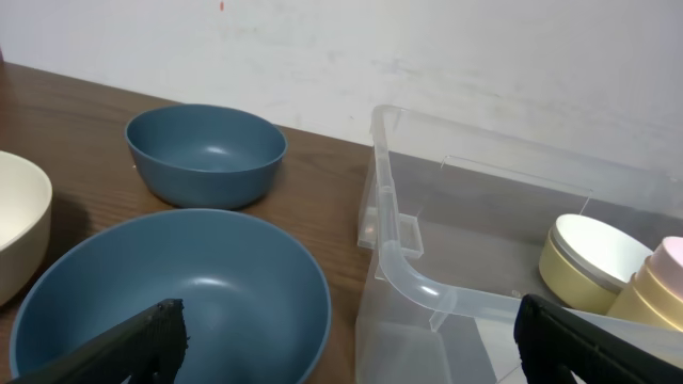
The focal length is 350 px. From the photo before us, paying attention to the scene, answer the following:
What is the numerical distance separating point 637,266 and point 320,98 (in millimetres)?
461

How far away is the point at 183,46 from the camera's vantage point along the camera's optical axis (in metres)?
0.531

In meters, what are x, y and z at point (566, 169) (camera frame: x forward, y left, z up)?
(0.392, -0.254, 0.027)

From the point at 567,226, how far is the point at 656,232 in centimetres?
14.1

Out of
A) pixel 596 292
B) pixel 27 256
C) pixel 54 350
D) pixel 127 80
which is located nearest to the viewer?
pixel 54 350

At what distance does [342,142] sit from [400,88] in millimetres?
131

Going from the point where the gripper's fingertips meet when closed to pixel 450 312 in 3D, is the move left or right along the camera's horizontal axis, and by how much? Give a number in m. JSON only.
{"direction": "right", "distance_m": 0.046}

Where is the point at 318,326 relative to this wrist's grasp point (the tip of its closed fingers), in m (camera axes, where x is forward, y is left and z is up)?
(0.130, 0.015, -0.054)

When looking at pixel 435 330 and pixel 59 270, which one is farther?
pixel 59 270

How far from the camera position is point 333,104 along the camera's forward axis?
0.571 metres

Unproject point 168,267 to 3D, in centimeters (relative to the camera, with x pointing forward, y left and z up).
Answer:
(27.0, 13.8, -5.8)

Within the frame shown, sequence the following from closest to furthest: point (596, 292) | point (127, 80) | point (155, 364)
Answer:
1. point (155, 364)
2. point (596, 292)
3. point (127, 80)

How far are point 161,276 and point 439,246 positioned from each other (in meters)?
0.291

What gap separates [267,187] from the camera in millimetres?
393

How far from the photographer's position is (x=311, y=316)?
241 mm

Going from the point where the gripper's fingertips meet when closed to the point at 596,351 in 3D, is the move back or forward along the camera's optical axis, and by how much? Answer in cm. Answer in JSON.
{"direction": "back", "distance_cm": 3.0}

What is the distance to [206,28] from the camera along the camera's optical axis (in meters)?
0.515

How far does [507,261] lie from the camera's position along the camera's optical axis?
412 millimetres

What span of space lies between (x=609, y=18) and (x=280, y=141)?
1.623 feet

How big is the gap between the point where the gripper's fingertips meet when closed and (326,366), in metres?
0.187

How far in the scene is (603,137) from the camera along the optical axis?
579 millimetres

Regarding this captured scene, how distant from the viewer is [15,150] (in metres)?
0.379

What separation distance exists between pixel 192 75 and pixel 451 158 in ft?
1.404

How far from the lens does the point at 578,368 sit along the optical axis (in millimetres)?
71

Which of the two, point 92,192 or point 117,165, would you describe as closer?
point 92,192

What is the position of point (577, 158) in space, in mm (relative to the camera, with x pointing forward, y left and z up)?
(387, -264, 39)

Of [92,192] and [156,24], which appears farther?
[156,24]
